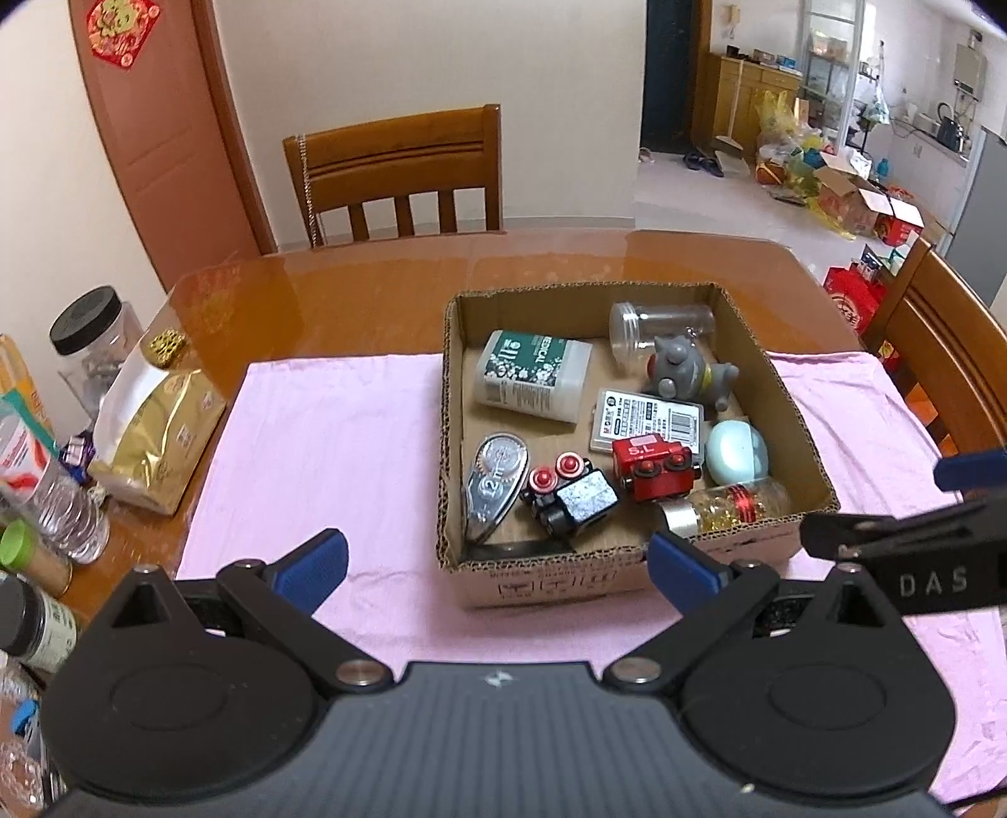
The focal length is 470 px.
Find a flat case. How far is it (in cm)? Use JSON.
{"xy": [648, 422], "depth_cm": 34.1}
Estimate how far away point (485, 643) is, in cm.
27.4
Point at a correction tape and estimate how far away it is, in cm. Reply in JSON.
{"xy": [494, 488], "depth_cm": 31.5}
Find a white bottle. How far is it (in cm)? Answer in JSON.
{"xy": [535, 376], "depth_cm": 34.0}
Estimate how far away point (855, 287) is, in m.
1.262
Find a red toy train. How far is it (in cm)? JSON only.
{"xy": [654, 469], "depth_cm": 28.7}
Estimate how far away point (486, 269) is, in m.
0.540
